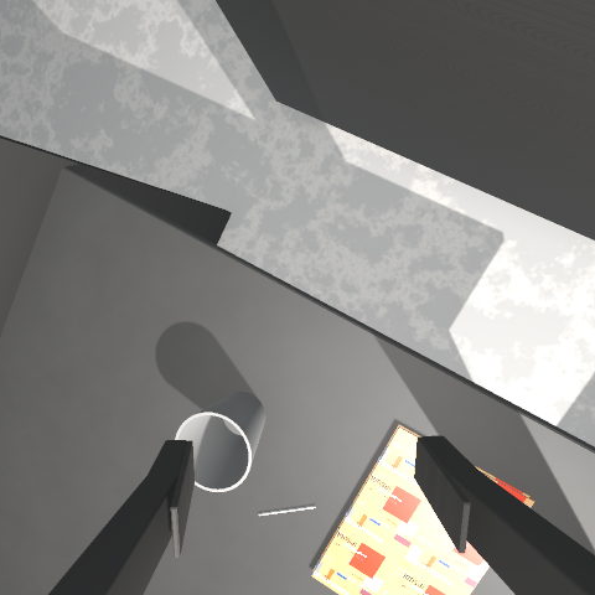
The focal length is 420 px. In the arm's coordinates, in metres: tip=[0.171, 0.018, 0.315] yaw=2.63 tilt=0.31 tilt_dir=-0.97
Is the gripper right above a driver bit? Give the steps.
Driver bit: pixel (290, 510)
Where the gripper would land: (349, 322)
Offset right in the image ≈ -0.068 m
Offset up in the image ≈ -0.226 m
Image right, in the arm's axes = (cos(yaw), sin(yaw)) = (cos(2.63), sin(2.63)) = (-0.872, 0.490)
Image up, in the arm's axes = (-sin(yaw), cos(yaw)) = (-0.490, -0.872)
Move = offset right × image right + offset up × image up = -0.068 × (-0.872, 0.490) + (-0.226) × (-0.490, -0.872) = (0.170, 0.164) m
Goal = tip + move = (0.171, 0.018) + (0.170, 0.164) = (0.341, 0.182) m
Distance to move = √(0.170² + 0.164²) = 0.236 m
Lined up (within 0.02 m)? 0.236 ≥ 0.02, so no
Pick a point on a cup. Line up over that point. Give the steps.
Cup: pixel (224, 440)
Where the gripper would land: (349, 322)
Offset right in the image ≈ -0.140 m
Offset up in the image ≈ -0.138 m
Image right, in the arm's axes = (cos(yaw), sin(yaw)) = (cos(2.63), sin(2.63)) = (-0.872, 0.490)
Image up, in the arm's axes = (-sin(yaw), cos(yaw)) = (-0.490, -0.872)
Move = offset right × image right + offset up × image up = -0.140 × (-0.872, 0.490) + (-0.138) × (-0.490, -0.872) = (0.190, 0.052) m
Goal = tip + move = (0.171, 0.018) + (0.190, 0.052) = (0.361, 0.070) m
Distance to move = √(0.190² + 0.052²) = 0.197 m
Lined up before moving (within 0.02 m)? 0.197 ≥ 0.02, so no
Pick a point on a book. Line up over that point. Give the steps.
Book: pixel (399, 536)
Where the gripper would land: (349, 322)
Offset right in the image ≈ 0.054 m
Offset up in the image ≈ -0.233 m
Image right, in the arm's axes = (cos(yaw), sin(yaw)) = (cos(2.63), sin(2.63)) = (-0.872, 0.490)
Image up, in the arm's axes = (-sin(yaw), cos(yaw)) = (-0.490, -0.872)
Move = offset right × image right + offset up × image up = 0.054 × (-0.872, 0.490) + (-0.233) × (-0.490, -0.872) = (0.067, 0.230) m
Goal = tip + move = (0.171, 0.018) + (0.067, 0.230) = (0.238, 0.248) m
Distance to move = √(0.067² + 0.230²) = 0.240 m
Lined up before moving (within 0.02 m)? 0.240 ≥ 0.02, so no
